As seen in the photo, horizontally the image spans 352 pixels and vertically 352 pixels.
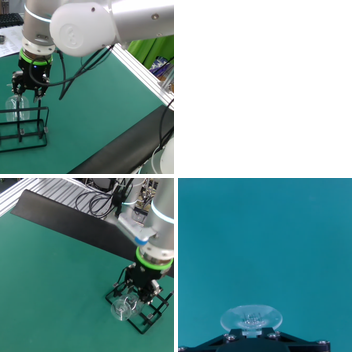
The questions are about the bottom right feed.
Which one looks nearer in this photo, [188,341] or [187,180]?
[188,341]

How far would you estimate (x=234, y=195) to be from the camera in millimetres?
494

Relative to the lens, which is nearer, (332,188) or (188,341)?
(188,341)

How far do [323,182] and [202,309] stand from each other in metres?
0.36

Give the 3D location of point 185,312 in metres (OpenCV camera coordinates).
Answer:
(-0.158, 0.094, 0.468)

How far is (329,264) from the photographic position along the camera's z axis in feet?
1.58

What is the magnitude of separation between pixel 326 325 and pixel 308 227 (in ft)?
0.65

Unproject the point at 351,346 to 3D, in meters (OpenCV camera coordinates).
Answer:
(0.166, 0.157, 0.466)

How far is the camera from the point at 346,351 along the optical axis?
1.524 feet

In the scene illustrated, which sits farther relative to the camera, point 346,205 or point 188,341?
point 346,205

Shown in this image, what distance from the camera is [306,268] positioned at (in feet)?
1.58

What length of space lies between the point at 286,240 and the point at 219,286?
0.16 meters

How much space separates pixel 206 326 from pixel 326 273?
0.26 metres

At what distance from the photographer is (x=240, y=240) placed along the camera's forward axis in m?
0.48

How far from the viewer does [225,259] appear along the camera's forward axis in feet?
1.57

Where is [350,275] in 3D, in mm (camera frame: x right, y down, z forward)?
(168, 22, 480)

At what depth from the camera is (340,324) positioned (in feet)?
1.54

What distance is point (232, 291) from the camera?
473 mm

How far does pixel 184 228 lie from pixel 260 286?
198 millimetres

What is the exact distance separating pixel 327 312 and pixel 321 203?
21.9 centimetres

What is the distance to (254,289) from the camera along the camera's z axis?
474 millimetres
